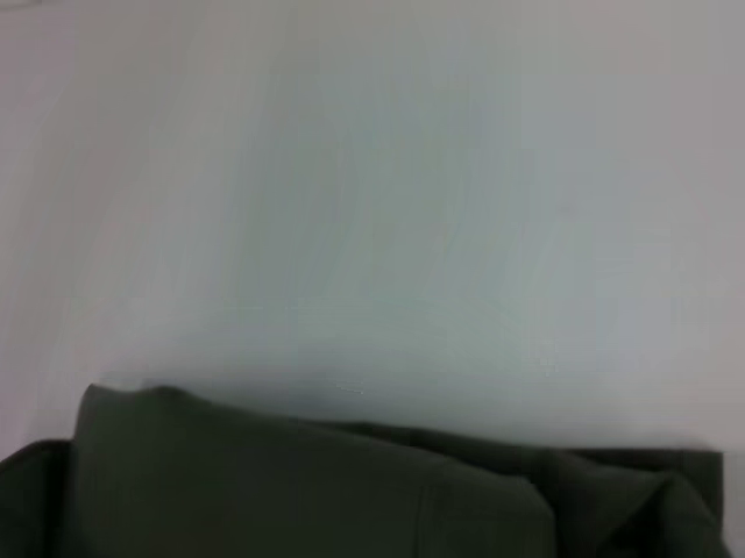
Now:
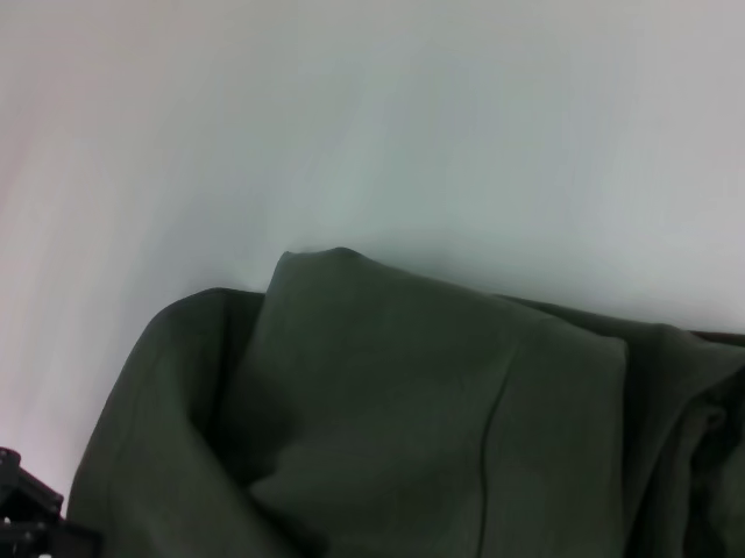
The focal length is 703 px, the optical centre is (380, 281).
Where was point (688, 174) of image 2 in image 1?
[600, 269]
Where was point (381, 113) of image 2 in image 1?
[245, 205]
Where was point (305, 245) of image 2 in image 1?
[158, 368]
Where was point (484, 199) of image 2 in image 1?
[371, 304]
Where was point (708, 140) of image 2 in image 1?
[618, 228]
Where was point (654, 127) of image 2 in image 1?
[556, 215]
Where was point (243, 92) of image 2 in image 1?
[82, 185]
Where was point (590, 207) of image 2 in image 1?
[494, 310]
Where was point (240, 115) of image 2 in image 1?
[78, 212]
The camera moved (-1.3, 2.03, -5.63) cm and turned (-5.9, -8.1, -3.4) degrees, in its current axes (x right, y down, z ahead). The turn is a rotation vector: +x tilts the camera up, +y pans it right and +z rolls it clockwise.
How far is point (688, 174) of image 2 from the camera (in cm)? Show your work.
Same point in image 1: (600, 269)
Lens distortion: small
Corrected for the turn = (600, 269) rotated by (5.9, 8.1, 3.4) degrees = (719, 210)
Parallax in y = 210 - 174 = 36 px
Pixels from centre = 210 - 281 = -71 px
Depth = (focal length * move down - pixels from centre * move ahead) / parallax = (703 * 2.03 - (-71) * (-5.63)) / 36 = (1427.09 - 399.73) / 36 = 1027.36 / 36 = 28.5 cm
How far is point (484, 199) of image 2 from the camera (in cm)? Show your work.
Same point in image 1: (371, 304)
Lens distortion: small
Corrected for the turn = (371, 304) rotated by (5.9, 8.1, 3.4) degrees = (472, 234)
Parallax in y = 234 - 199 = 35 px
Pixels from centre = 234 - 281 = -47 px
Depth = (focal length * move down - pixels from centre * move ahead) / parallax = (703 * 2.03 - (-47) * (-5.63)) / 35 = (1427.09 - 264.61) / 35 = 1162.48 / 35 = 33.2 cm
